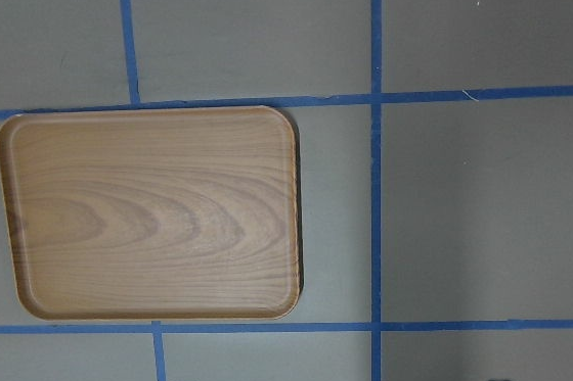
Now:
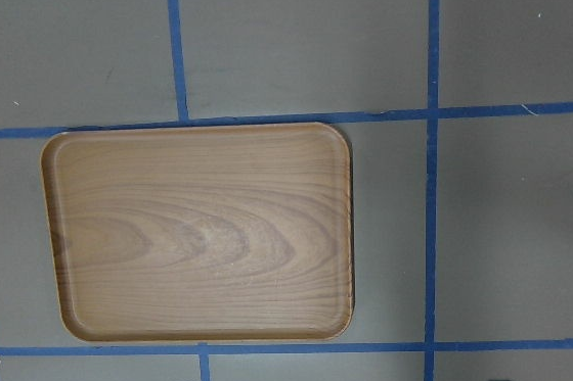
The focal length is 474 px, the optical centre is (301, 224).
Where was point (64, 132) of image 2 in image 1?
[19, 114]
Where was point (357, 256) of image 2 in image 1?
[305, 238]
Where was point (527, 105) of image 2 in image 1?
[468, 91]
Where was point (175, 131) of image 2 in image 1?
[127, 114]
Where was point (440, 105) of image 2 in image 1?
[383, 90]
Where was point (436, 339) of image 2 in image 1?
[382, 319]
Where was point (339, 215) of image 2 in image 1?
[286, 197]
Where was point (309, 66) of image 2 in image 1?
[256, 52]
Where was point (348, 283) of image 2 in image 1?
[295, 264]
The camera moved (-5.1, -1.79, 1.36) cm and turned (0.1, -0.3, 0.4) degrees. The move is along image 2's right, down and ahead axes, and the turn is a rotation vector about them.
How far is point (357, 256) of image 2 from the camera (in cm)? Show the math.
Same point in image 1: (305, 238)
Lens distortion: small
Corrected for the turn = (305, 238) rotated by (-0.1, 0.3, -0.4) degrees = (308, 239)
Shift in x = 308 - 357 = -49 px
Pixels from centre = 308 - 301 = 7 px
Depth = (focal length · move right - pixels from centre · move ahead) / shift = (474 · (-5.1) - 7 · 1.36) / (-49) = (-2417.4 - 9.52) / (-49) = -2426.92 / (-49) = 49.5 cm
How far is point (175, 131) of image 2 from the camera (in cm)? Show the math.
Same point in image 1: (127, 114)
Lens distortion: small
Corrected for the turn = (127, 114) rotated by (-0.1, 0.3, -0.4) degrees = (129, 116)
Shift in x = 129 - 175 = -46 px
Pixels from centre = 129 - 301 = -172 px
Depth = (focal length · move right - pixels from centre · move ahead) / shift = (474 · (-5.1) - (-172) · 1.36) / (-46) = (-2417.4 - (-233.92)) / (-46) = -2183.48 / (-46) = 47.5 cm
